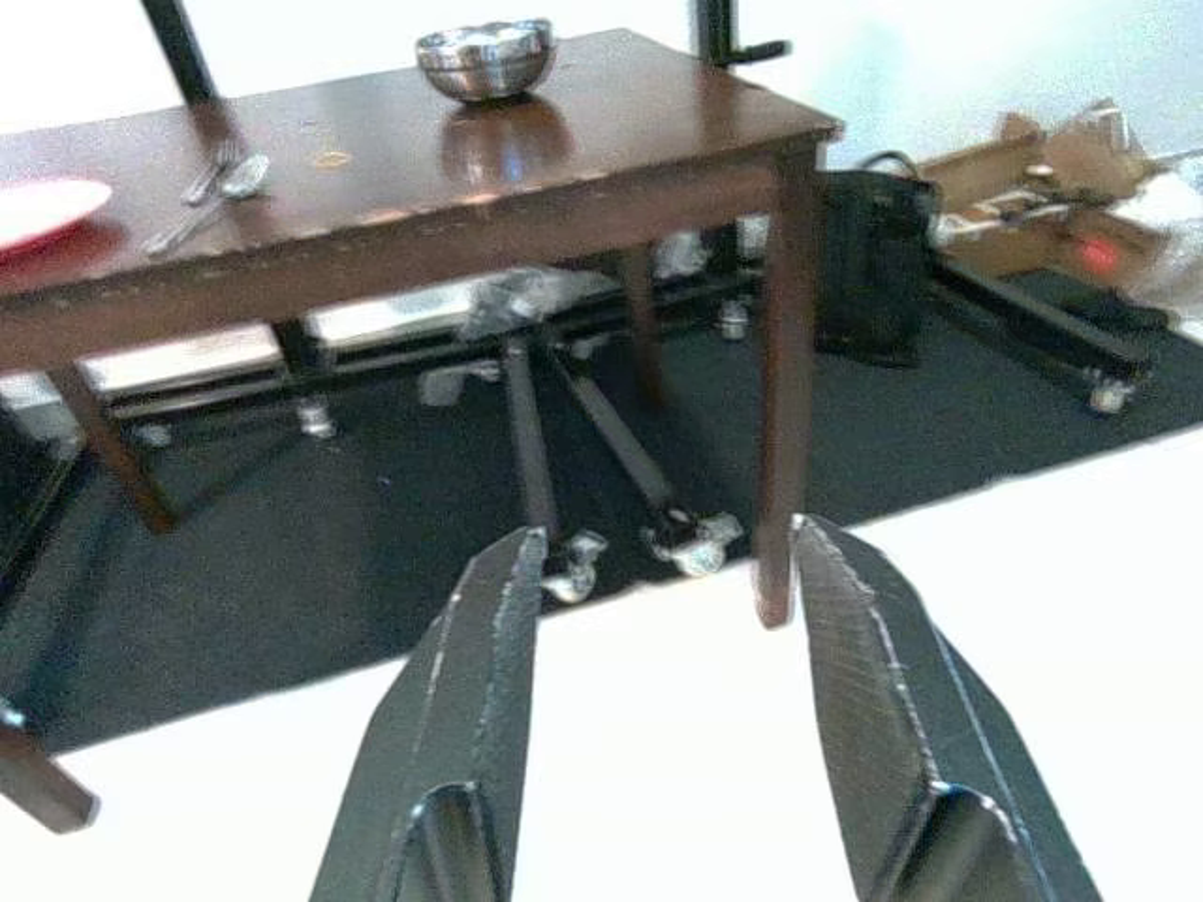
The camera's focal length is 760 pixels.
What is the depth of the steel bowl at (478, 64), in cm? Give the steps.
Real size ≈ 13.9 cm
Endpoints: (424, 74), (553, 51)
Size in pixels = √((553 − 424)² + (74 − 51)²) = 131 px
Distance = focal length × real size / size in pixels = 760 × 13.9 / 131 = 80.6 cm
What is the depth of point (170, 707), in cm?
99.9
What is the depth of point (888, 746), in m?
0.075
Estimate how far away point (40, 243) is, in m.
0.599
